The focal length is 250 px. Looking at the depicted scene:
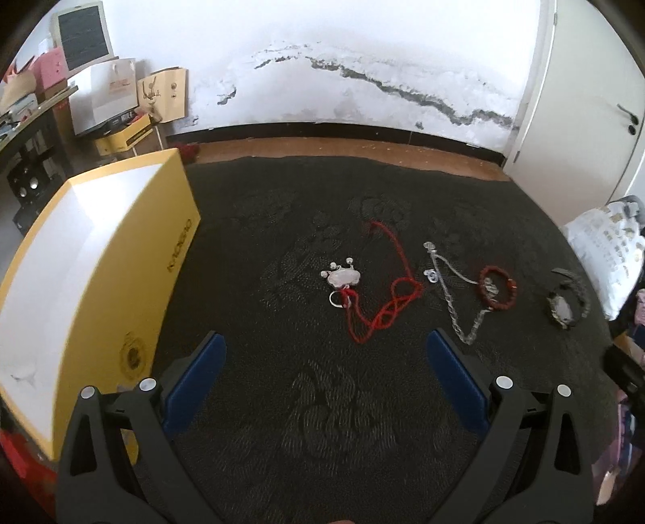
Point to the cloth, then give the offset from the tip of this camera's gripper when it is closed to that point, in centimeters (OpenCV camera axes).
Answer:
(323, 403), offset (0.0, 7.9, 4.5)

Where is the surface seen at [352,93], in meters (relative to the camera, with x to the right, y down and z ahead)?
(0.170, -0.994, 1.214)

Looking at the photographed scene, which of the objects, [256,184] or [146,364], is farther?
[256,184]

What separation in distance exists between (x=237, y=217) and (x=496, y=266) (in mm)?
344

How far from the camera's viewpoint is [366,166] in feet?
1.29

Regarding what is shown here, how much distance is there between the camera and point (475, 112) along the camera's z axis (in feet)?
3.96

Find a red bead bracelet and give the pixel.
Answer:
(498, 292)

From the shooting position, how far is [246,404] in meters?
0.17

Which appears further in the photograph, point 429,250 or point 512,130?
point 512,130

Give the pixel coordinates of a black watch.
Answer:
(564, 302)

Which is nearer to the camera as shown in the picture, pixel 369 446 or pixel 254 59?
pixel 369 446

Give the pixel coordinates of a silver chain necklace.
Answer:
(453, 316)

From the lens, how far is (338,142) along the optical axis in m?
1.41

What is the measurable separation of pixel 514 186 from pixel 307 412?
600mm

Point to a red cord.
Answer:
(384, 320)

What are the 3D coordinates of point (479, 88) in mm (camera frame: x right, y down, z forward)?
(1012, -1120, 1064)

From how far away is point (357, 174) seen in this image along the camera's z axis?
1.235 feet

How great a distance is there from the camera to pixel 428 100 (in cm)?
120.3

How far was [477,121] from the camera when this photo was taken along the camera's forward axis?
125.5 centimetres

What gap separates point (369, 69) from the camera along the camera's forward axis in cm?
108.9

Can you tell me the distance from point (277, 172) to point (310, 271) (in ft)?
0.66

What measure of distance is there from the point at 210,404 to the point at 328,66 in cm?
153.1
